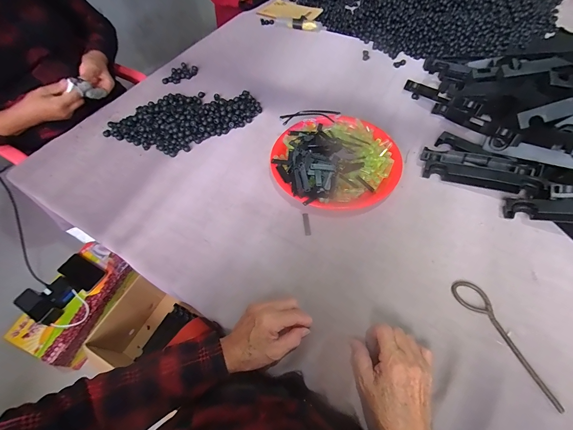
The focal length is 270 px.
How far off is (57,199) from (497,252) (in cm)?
84.8

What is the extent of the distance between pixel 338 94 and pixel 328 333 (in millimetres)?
599

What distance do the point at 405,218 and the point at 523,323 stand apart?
0.23 m

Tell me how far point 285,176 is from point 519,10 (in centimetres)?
99.4

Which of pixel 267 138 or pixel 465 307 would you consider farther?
pixel 267 138

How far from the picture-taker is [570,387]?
0.35 m

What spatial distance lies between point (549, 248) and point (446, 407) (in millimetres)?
328

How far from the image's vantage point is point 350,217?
0.52 meters

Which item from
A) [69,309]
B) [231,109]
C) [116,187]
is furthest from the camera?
[69,309]

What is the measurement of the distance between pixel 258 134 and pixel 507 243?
53.4 cm

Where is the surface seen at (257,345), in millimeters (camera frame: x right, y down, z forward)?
(-37, 170, 358)

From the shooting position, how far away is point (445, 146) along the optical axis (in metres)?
0.60

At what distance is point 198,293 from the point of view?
43.8 centimetres

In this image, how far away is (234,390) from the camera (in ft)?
1.39

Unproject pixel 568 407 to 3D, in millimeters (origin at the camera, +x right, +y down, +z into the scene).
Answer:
(349, 238, 341)

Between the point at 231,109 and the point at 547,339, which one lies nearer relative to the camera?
the point at 547,339

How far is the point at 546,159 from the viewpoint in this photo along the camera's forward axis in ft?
1.78

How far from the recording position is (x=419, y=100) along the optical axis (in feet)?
2.30

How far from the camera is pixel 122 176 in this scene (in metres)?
0.60

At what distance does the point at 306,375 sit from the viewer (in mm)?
373

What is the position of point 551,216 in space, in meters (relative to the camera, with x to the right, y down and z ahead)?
(0.446, 0.002, 0.462)

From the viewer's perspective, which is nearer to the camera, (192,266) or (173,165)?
(192,266)

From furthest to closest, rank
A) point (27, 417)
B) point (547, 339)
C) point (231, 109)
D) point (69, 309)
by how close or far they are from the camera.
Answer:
point (69, 309) > point (231, 109) > point (547, 339) > point (27, 417)
